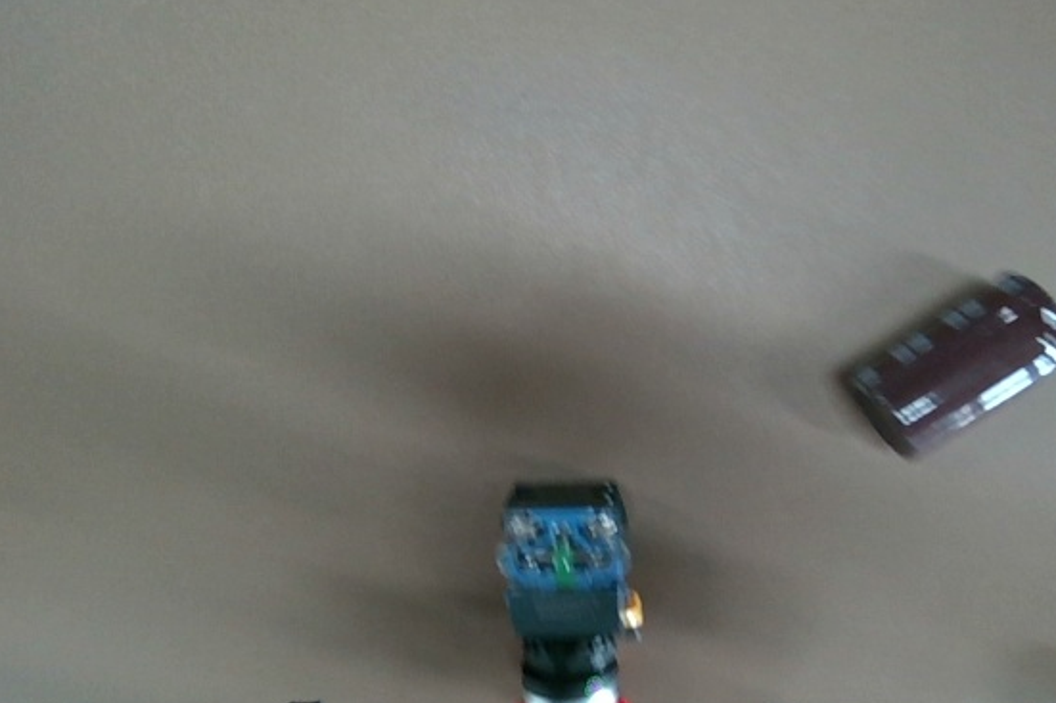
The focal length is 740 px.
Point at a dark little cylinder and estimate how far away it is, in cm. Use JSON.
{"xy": [1001, 338], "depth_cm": 19.6}
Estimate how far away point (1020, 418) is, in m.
0.223
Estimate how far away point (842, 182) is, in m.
0.206
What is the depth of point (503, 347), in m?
0.217
